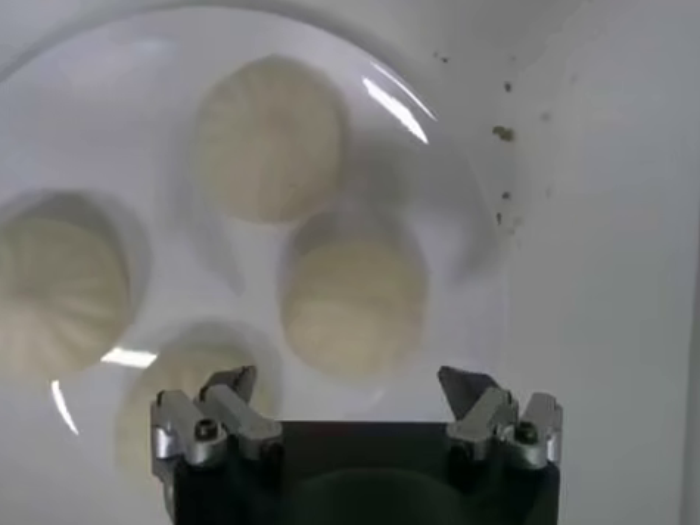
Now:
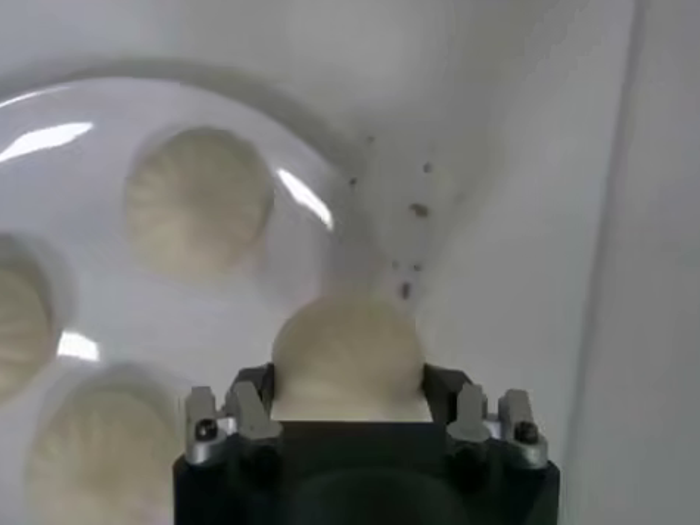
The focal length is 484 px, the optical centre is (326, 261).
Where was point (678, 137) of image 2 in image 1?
out of view
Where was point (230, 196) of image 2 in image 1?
[307, 127]
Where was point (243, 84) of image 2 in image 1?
[308, 8]
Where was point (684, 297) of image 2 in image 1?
out of view
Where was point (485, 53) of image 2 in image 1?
out of view
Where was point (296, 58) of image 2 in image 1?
out of view
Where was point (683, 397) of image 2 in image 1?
out of view
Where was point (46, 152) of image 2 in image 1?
[111, 93]
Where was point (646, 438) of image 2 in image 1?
out of view
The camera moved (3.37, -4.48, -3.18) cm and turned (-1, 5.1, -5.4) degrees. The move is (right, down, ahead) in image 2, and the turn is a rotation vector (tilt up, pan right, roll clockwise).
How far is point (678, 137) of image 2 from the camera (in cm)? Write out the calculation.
In image 1: out of view, so can't triangulate
Estimated depth ≈ 43.1 cm
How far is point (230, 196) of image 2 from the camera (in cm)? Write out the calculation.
In image 1: (307, 127)
Lens distortion: small
Without the rotation = (307, 127) rotated by (1, -5.1, 5.4) degrees = (277, 114)
Shift in y = 114 − 196 = -82 px
Pixels from centre = 114 − 261 = -147 px
Depth = (focal length × move down − pixels from centre × move ahead) / shift = (484 × (-4.48) − (-147) × (-3.18)) / (-82) = (-2168.32 − 467.46) / (-82) = -2635.78 / (-82) = 32.1 cm
